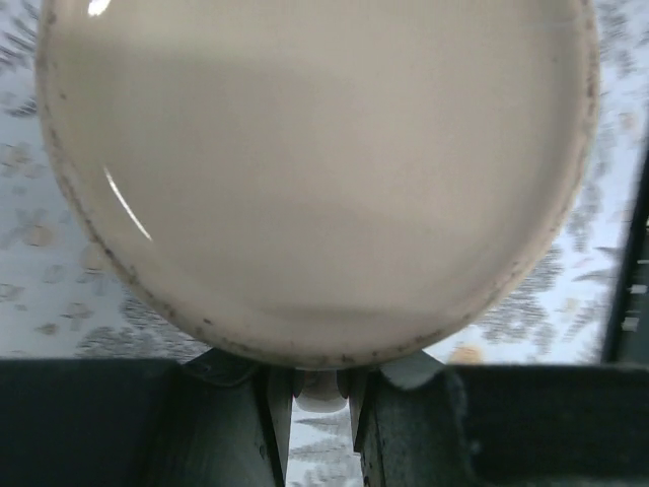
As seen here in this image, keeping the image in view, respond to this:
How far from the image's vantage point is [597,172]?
26.0cm

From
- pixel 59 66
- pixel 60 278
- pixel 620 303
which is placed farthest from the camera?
pixel 620 303

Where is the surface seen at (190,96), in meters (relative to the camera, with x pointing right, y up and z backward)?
(-0.025, 0.027, -0.072)

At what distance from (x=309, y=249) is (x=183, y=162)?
0.028 meters

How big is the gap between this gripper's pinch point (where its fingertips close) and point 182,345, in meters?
0.085

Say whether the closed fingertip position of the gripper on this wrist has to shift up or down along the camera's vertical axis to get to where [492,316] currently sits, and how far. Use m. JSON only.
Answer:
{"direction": "down", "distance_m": 0.024}

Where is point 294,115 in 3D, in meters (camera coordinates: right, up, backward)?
(-0.006, 0.025, -0.074)

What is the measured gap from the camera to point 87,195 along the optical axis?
0.224 feet

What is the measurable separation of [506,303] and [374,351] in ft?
0.690

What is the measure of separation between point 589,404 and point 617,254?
306 mm

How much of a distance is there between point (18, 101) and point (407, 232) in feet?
0.562

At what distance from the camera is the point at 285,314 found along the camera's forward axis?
0.071 meters

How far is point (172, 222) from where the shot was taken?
0.234 feet

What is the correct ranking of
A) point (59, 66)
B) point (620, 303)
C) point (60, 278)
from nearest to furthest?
point (59, 66), point (60, 278), point (620, 303)

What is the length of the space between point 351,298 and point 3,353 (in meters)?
0.176

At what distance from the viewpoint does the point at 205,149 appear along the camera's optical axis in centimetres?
7.2

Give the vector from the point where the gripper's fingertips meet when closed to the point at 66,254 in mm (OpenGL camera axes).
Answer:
(-111, 16, -21)

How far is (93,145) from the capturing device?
0.069m

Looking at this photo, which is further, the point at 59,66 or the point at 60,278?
the point at 60,278

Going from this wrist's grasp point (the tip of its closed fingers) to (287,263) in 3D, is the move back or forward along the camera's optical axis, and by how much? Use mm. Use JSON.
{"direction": "back", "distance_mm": 77}

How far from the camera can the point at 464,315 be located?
0.240 ft

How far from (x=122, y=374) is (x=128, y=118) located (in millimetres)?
54

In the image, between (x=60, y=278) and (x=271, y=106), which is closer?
(x=271, y=106)

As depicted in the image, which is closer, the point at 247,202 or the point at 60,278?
the point at 247,202

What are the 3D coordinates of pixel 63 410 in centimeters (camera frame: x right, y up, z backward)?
(-2.1, -1.3, -3.1)

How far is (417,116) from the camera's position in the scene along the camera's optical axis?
0.246 feet

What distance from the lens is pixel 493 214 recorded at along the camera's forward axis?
0.075m
